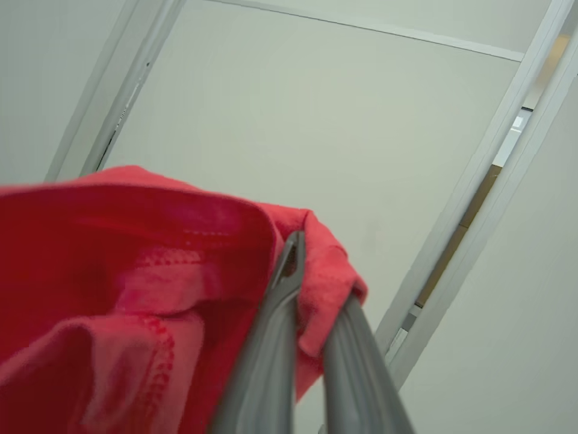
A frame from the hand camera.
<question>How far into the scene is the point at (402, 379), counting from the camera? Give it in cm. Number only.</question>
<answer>50.8</answer>
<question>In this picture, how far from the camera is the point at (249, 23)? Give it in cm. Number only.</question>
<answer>79.2</answer>
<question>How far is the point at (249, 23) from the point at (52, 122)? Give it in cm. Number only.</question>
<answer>64.7</answer>
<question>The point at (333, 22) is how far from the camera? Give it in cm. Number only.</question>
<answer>69.6</answer>
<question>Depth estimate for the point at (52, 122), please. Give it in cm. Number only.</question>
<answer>87.9</answer>
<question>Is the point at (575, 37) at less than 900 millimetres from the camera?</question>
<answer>Yes.</answer>
